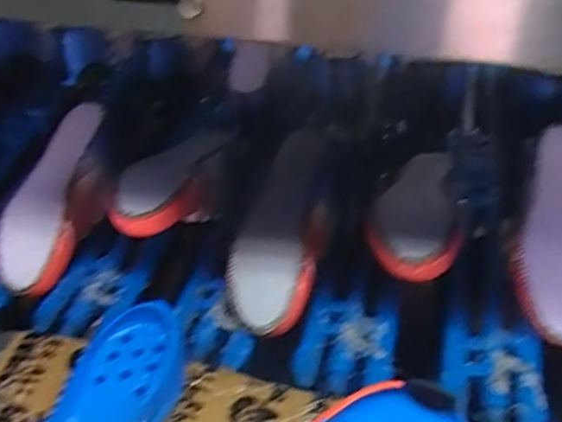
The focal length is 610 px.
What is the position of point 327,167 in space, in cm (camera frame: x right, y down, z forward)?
(5.5, -5.1, 71.5)

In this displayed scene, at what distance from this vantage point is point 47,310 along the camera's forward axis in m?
0.649

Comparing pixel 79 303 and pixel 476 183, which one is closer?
pixel 79 303

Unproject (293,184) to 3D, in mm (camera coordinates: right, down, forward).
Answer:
(13, -29, 660)

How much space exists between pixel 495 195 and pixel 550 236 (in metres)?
0.152

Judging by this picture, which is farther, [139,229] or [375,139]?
[375,139]

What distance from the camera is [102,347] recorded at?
533mm

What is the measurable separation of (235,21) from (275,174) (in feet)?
1.057

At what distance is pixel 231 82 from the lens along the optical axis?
0.881 metres

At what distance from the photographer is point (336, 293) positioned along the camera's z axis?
0.674 meters

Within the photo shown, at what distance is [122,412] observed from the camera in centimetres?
49.5

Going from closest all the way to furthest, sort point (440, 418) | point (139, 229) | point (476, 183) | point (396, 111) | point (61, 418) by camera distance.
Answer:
point (440, 418) → point (61, 418) → point (139, 229) → point (476, 183) → point (396, 111)

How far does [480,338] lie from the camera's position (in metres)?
0.606

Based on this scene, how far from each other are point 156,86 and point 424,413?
0.814 metres

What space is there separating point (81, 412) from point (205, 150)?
1.128 feet

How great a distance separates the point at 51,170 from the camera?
0.738m

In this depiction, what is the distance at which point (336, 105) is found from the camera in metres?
0.879

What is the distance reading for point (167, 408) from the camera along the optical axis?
50.4cm

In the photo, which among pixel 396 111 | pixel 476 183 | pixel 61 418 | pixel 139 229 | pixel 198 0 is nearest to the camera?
pixel 198 0

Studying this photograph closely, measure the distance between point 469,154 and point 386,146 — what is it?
4.86 inches

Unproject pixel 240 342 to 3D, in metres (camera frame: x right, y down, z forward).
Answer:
(-0.041, 0.133, 0.616)

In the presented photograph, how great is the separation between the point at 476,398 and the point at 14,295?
490 mm

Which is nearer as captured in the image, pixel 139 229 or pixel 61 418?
pixel 61 418
